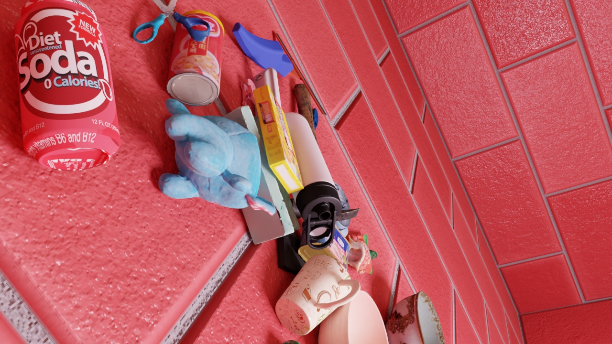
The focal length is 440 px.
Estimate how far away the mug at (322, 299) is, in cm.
61.4
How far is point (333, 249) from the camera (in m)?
0.69
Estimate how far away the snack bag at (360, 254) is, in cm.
92.1
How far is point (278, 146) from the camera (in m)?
0.62
